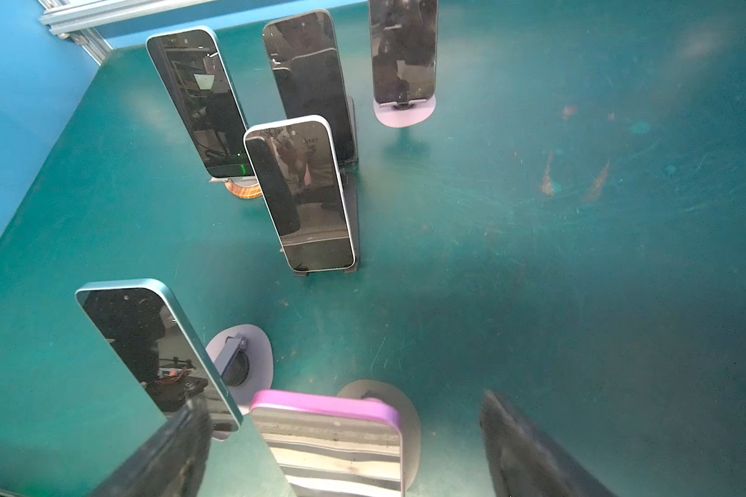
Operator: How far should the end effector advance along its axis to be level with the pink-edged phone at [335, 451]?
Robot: I'd say 1.1 inches.
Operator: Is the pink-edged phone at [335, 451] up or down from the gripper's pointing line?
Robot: Move the gripper down.
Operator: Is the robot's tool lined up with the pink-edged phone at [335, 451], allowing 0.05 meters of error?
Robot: no
